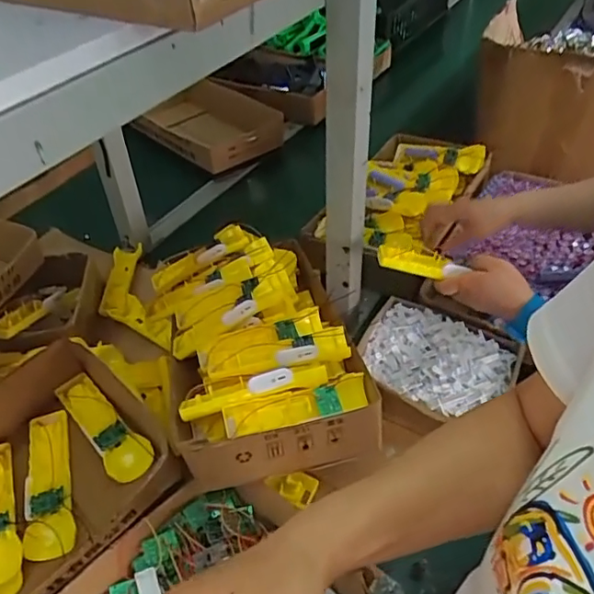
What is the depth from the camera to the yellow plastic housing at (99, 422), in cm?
64.3
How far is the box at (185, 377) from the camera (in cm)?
72.8
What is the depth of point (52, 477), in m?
0.591
